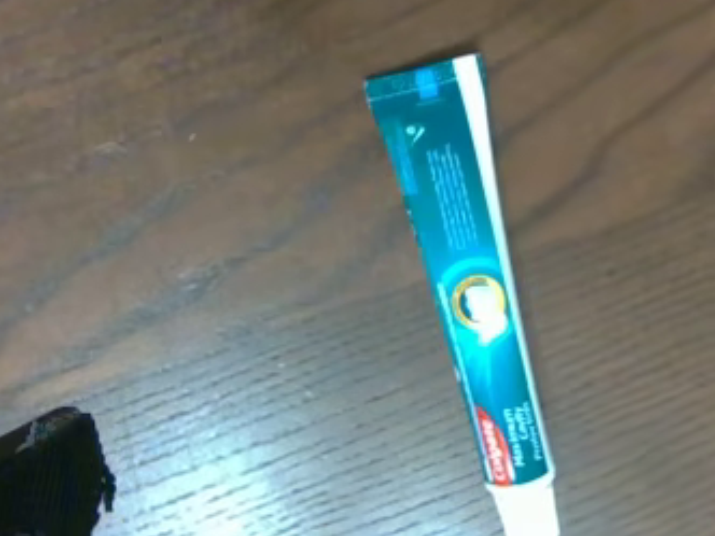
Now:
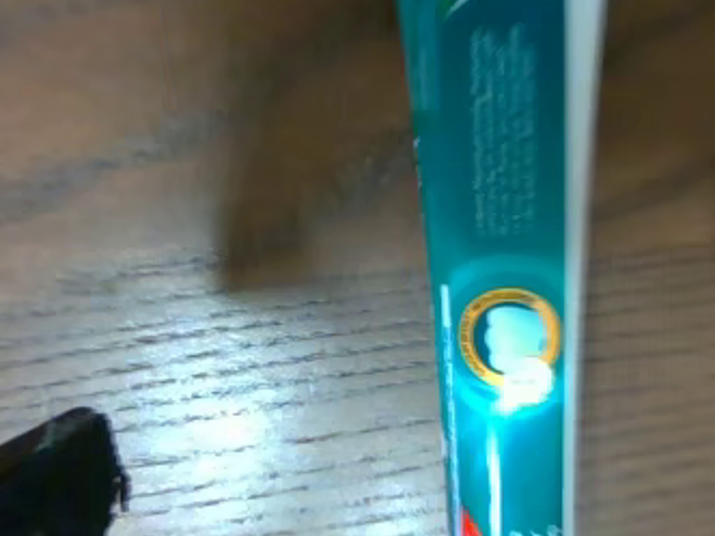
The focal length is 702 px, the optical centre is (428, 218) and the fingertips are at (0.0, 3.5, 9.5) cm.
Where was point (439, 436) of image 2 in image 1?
[452, 372]
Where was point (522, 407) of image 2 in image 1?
[493, 338]
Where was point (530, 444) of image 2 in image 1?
[503, 358]
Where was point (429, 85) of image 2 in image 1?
[410, 180]
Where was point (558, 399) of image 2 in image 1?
[512, 330]
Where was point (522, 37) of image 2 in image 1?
[451, 148]
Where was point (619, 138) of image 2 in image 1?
[512, 188]
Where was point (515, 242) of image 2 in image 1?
[471, 251]
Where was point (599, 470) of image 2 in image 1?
[550, 377]
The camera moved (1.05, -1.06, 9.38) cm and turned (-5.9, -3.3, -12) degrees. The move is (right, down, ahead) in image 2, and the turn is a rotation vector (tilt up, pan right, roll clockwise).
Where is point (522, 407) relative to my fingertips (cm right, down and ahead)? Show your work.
Match in image 1: (493, 338)
Lens distortion: small
Without the rotation = (493, 338) rotated by (5.9, 3.3, 12) degrees = (514, 281)
Disparity in y = 281 − 407 = -126 px
Pixels from centre = 281 − 218 = 63 px
Depth = (focal length × move down − pixels from centre × move ahead) / disparity = (702 × (-1.06) − 63 × 9.38) / (-126) = (-744.12 − 590.94) / (-126) = -1335.06 / (-126) = 10.6 cm
Right of the camera = (x − centre x) × depth / focal length = (522 − 428) × 10.6 / 702 = 1.4 cm
Down from the camera = (y − centre y) × depth / focal length = (407 − 218) × 10.6 / 702 = 2.9 cm
From the fingertips = (right, down, depth) − fingertips = (1.4, 2.9, 10.6) − (0.0, 3.5, 9.5) = (1.4, -0.6, 1.1) cm
Between the fingers? maybe
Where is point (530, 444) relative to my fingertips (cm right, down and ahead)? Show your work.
Match in image 1: (503, 358)
Lens distortion: small
Without the rotation = (503, 358) rotated by (5.9, 3.3, 12) degrees = (519, 302)
Disparity in y = 302 − 444 = -142 px
Pixels from centre = 302 − 218 = 84 px
Depth = (focal length × move down − pixels from centre × move ahead) / disparity = (702 × (-1.06) − 84 × 9.38) / (-142) = (-744.12 − 787.92) / (-142) = -1532.04 / (-142) = 10.8 cm
Right of the camera = (x − centre x) × depth / focal length = (530 − 428) × 10.8 / 702 = 1.6 cm
Down from the camera = (y − centre y) × depth / focal length = (444 − 218) × 10.8 / 702 = 3.5 cm
From the fingertips = (right, down, depth) − fingertips = (1.6, 3.5, 10.8) − (0.0, 3.5, 9.5) = (1.6, 0.0, 1.3) cm
Between the fingers? maybe
